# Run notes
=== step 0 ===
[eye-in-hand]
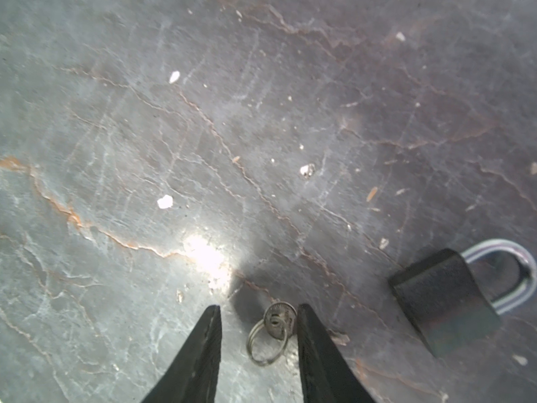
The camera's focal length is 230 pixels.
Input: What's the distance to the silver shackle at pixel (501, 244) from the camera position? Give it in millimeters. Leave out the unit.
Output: 100
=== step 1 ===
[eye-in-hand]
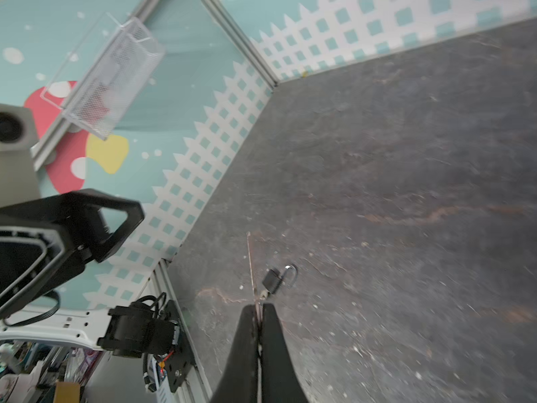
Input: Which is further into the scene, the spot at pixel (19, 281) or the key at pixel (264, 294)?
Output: key at pixel (264, 294)
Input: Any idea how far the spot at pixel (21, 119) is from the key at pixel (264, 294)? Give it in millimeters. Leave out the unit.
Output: 376
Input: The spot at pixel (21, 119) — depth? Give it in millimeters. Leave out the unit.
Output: 164
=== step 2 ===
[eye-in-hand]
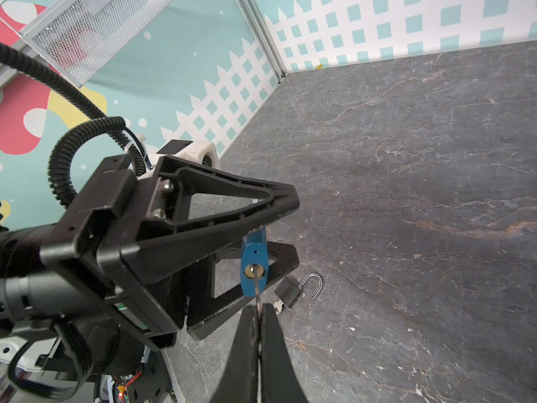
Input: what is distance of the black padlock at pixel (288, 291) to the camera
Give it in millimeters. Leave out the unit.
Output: 328
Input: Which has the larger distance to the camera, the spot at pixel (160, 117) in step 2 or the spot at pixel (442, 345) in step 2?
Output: spot at pixel (160, 117) in step 2
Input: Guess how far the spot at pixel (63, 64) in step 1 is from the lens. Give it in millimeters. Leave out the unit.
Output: 525
